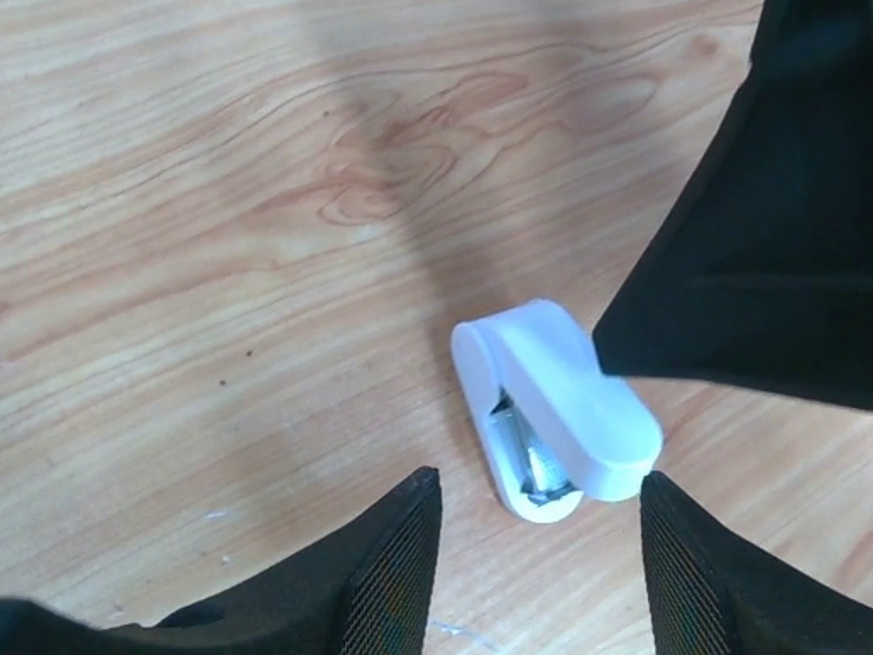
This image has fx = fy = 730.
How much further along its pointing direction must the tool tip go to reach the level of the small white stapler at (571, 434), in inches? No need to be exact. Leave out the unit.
1
